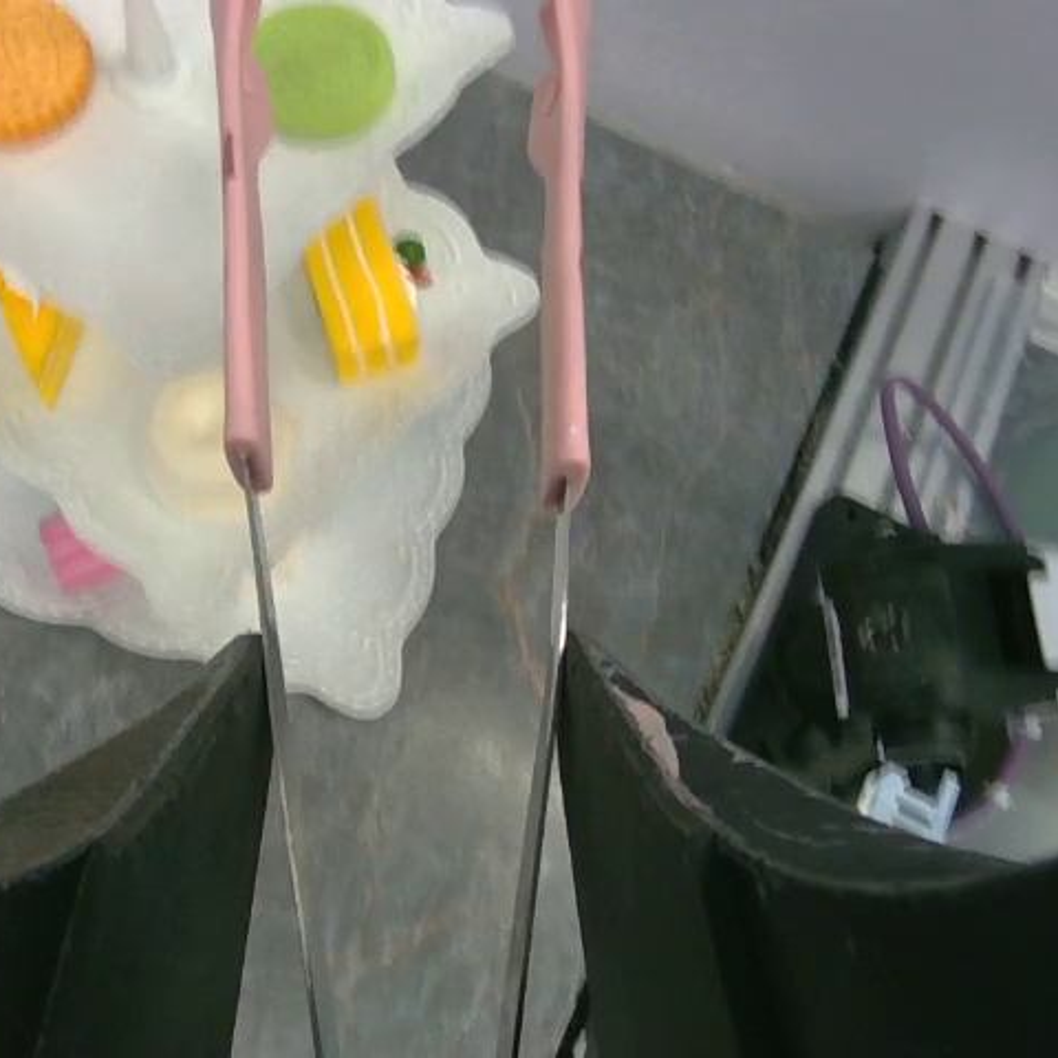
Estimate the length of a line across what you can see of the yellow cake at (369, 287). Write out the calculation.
Actual size: about 3.4 cm
Endpoints: (319, 303), (405, 277)
Size in pixels = sqrt((405 - 319)^2 + (303 - 277)^2) = 90 px
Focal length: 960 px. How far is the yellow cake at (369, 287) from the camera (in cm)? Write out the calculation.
Distance = focal length * actual size / size in pixels = 960 * 3.4 / 90 = 36.3 cm
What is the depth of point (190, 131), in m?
0.26
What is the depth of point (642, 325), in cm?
54.5
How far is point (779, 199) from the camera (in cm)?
61.1
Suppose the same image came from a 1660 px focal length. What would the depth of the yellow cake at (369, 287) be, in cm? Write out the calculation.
Distance = focal length * actual size / size in pixels = 1660 * 3.4 / 90 = 62.7 cm
